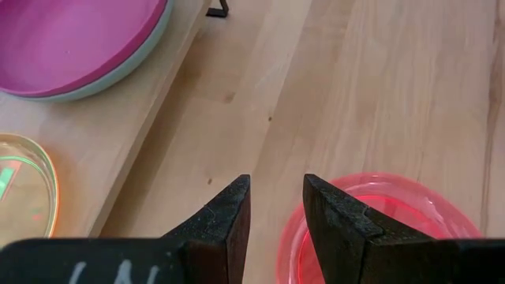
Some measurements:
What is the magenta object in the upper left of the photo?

A plate or shallow bowl

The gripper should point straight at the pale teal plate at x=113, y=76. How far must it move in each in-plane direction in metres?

left by 0.126 m and up by 0.036 m

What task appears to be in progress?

Picking up or arranging dishes

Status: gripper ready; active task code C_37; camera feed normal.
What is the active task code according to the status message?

C_37

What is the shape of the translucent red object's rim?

The rim of the translucent red object is rounded.

